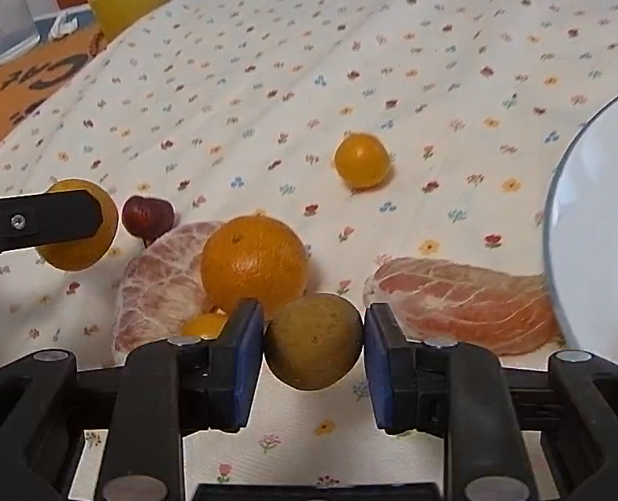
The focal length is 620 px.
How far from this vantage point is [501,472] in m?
0.064

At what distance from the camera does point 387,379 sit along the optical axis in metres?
0.103

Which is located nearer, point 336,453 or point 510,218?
point 336,453

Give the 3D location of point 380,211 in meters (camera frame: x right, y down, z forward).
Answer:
(0.032, -0.017, 0.271)

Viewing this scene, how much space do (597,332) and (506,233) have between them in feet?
0.269

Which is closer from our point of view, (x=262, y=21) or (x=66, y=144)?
(x=66, y=144)

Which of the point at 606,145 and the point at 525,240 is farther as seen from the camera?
the point at 525,240

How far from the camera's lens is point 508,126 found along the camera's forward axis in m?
0.283

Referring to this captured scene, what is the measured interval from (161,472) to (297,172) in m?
0.254

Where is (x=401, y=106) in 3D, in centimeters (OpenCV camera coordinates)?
(5.1, -7.8, 32.7)

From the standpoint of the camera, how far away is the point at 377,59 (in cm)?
37.3

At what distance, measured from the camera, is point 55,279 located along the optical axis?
0.308 m

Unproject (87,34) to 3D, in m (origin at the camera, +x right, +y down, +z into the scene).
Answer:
(-0.249, -0.235, 0.623)

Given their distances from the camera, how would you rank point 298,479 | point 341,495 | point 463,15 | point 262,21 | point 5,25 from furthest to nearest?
point 5,25, point 262,21, point 463,15, point 298,479, point 341,495

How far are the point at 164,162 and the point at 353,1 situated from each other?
21.3cm

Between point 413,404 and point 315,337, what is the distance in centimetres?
3.5

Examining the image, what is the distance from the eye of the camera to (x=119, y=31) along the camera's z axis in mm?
558

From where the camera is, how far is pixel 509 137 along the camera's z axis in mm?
278

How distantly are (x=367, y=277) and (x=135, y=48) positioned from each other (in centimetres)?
34.2

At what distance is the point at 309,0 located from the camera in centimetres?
48.1

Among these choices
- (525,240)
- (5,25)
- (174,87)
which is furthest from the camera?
(5,25)

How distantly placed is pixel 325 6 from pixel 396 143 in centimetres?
21.9

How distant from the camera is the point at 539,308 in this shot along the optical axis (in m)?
0.189
